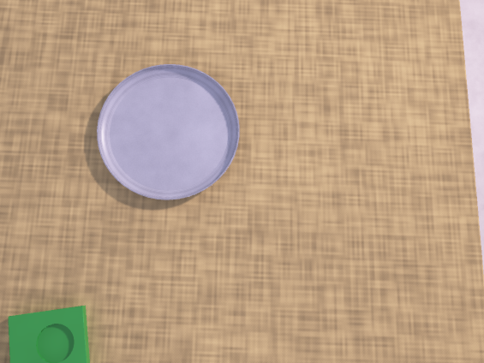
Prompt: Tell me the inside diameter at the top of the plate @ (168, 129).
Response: about 13.3 centimetres

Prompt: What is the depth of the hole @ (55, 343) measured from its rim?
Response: about 0.4 centimetres

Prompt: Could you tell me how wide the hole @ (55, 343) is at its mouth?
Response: about 3.2 centimetres

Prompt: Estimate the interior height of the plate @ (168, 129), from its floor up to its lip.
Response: about 0.8 centimetres

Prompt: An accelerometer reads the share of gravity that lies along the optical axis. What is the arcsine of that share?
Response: about 77 deg

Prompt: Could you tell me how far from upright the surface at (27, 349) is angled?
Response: about 90 deg

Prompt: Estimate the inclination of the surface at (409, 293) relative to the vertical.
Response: about 90 deg

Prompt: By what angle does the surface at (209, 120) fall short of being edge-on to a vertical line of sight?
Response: about 90 deg

